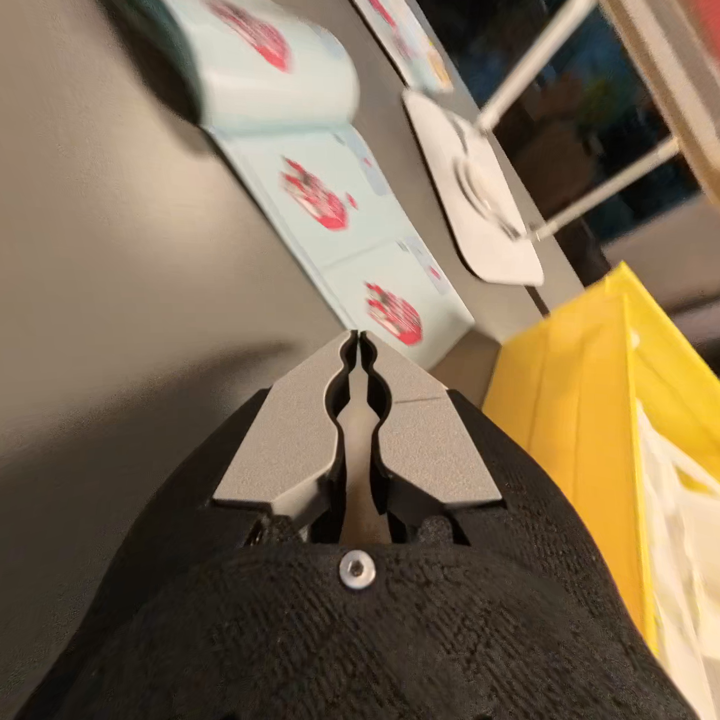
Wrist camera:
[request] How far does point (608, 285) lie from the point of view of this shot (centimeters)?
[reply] It's 20.6 centimeters away.
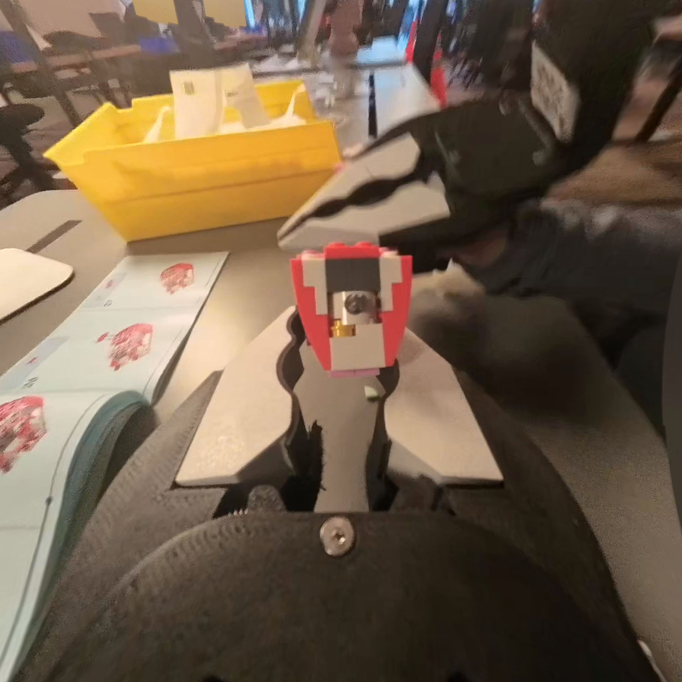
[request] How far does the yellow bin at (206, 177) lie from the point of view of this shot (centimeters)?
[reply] It's 31.7 centimeters away.
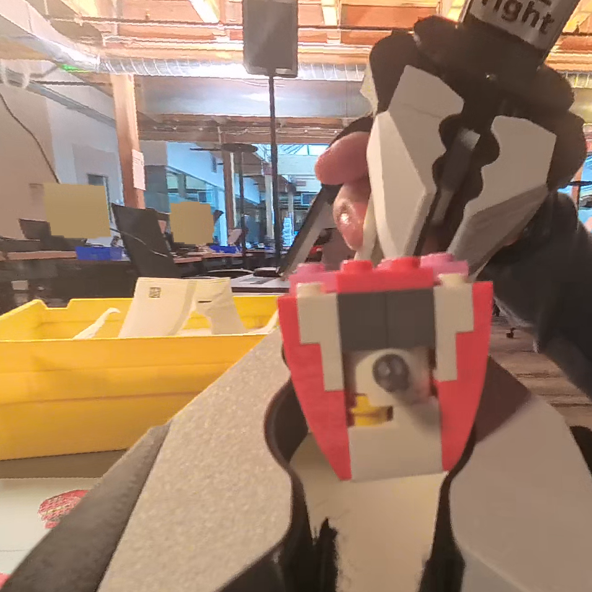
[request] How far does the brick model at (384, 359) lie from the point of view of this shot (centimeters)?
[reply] It's 8.1 centimeters away.
